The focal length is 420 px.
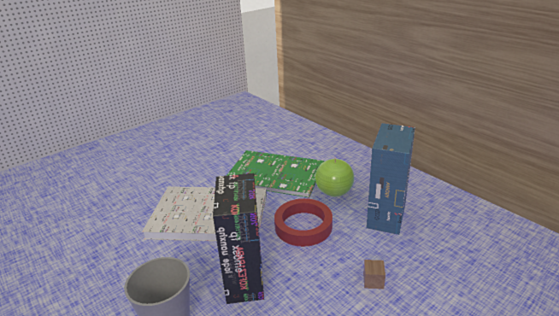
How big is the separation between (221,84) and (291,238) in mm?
689

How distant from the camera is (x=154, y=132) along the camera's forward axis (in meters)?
1.11

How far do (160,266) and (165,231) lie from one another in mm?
150

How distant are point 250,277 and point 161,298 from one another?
0.13 metres

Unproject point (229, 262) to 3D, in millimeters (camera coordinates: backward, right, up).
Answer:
(-582, -68, -143)

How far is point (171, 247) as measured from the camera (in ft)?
2.41

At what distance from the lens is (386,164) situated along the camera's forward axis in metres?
0.67

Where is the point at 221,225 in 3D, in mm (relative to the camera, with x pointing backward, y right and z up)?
(-547, -74, -86)

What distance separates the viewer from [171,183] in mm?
903

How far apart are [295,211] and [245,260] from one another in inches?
8.77

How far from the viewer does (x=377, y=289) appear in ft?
2.06

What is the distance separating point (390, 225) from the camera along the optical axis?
0.72 meters

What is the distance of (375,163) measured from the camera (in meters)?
0.67

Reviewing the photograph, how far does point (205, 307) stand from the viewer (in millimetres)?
621

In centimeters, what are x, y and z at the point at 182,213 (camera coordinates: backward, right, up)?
(-78.5, -17.8, -10.1)

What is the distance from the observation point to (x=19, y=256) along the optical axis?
2.414 feet
